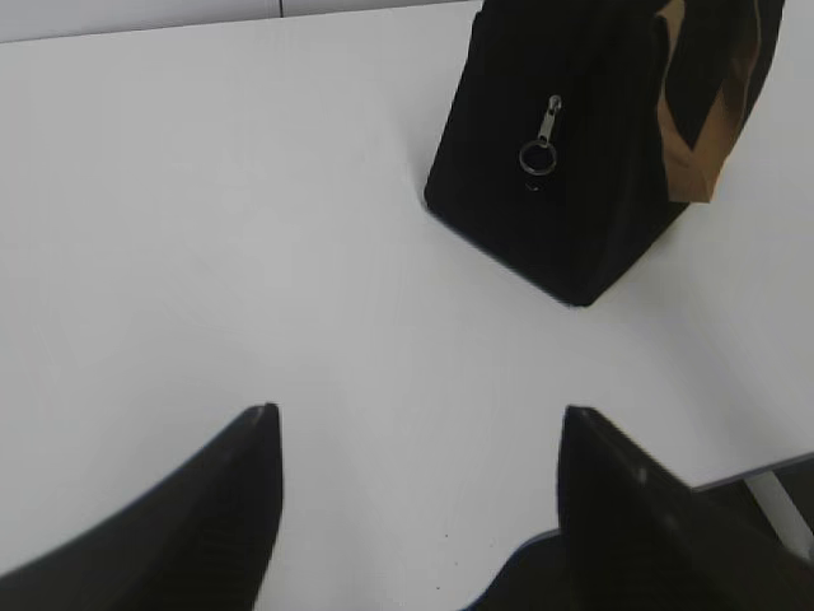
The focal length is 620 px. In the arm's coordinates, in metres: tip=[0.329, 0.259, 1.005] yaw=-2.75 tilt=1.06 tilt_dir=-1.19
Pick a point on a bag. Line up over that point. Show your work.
Bag: at (585, 140)
Where the gripper would land: below the image
Error right in the image ≈ 0.108 m
Error up in the image ≈ 0.266 m
Image right, in the arm's axes = (cos(yaw), sin(yaw)) = (cos(-2.75), sin(-2.75)) = (-0.924, -0.382)
Image up, in the arm's axes = (-sin(yaw), cos(yaw)) = (0.382, -0.924)
Move = error right · image right + error up · image up = 0.108 · (-0.924, -0.382) + 0.266 · (0.382, -0.924) = (0.002, -0.287) m
Target = tip + move = (0.329, 0.259) + (0.002, -0.287) = (0.331, -0.028) m
Length of the move = √(0.002² + (-0.287)²) = 0.287 m
Lined up to begin with (within 0.02 m)? 0.287 ≥ 0.02, so no
